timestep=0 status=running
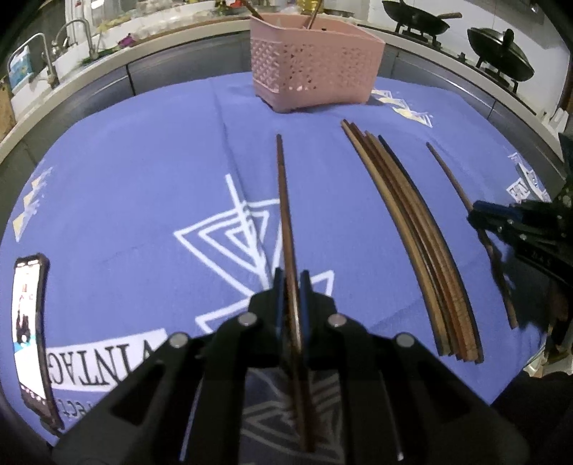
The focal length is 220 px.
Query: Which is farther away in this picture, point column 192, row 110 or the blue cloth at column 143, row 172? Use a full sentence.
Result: Given point column 192, row 110 and the blue cloth at column 143, row 172, the farther one from the lens is point column 192, row 110.
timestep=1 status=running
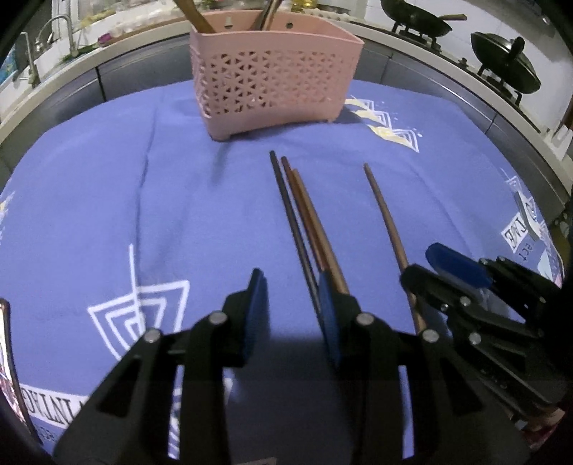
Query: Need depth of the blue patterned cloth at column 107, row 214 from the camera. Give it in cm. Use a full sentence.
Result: The scene depth at the blue patterned cloth at column 107, row 214 is 13.3 centimeters.
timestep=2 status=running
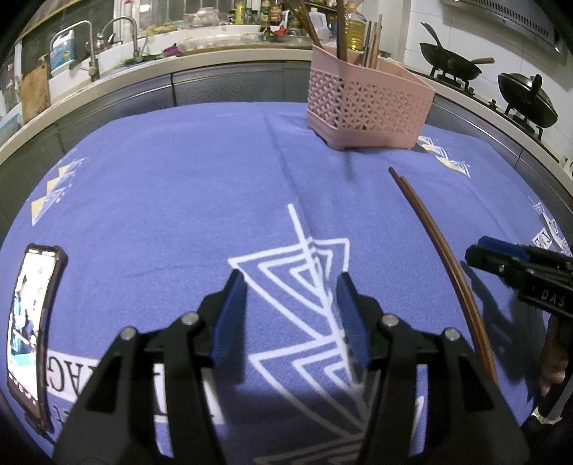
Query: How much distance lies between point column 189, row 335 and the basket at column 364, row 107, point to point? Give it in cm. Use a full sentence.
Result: distance from point column 189, row 335 to the basket at column 364, row 107 is roughly 25.5 centimeters
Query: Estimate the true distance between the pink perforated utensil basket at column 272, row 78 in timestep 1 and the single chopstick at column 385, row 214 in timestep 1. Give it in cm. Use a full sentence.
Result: The straight-line distance between the pink perforated utensil basket at column 272, row 78 in timestep 1 and the single chopstick at column 385, row 214 in timestep 1 is 15.0 centimeters.
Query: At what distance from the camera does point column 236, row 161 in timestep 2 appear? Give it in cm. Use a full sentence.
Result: Point column 236, row 161 in timestep 2 appears at a camera distance of 20.8 centimeters.
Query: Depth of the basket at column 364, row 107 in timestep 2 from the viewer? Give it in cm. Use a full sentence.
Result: The photo places the basket at column 364, row 107 in timestep 2 at a depth of 21.2 centimeters.
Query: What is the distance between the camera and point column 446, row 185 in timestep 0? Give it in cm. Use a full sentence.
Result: In camera coordinates, point column 446, row 185 in timestep 0 has a depth of 19.0 centimeters.
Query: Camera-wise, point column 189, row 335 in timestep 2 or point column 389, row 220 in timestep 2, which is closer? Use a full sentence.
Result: Weighing point column 189, row 335 in timestep 2 against point column 389, row 220 in timestep 2 for camera distance, the nearer is point column 189, row 335 in timestep 2.
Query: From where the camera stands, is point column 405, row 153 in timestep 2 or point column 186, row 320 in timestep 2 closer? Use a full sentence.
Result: Comparing point column 405, row 153 in timestep 2 with point column 186, row 320 in timestep 2, the nearer to the camera is point column 186, row 320 in timestep 2.
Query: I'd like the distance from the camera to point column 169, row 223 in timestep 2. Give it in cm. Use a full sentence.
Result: From the look of it, point column 169, row 223 in timestep 2 is 14.9 centimeters from the camera.
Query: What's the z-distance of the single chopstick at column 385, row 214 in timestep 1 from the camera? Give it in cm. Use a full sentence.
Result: The distance from the camera to the single chopstick at column 385, row 214 in timestep 1 comes out to 16.7 centimeters.
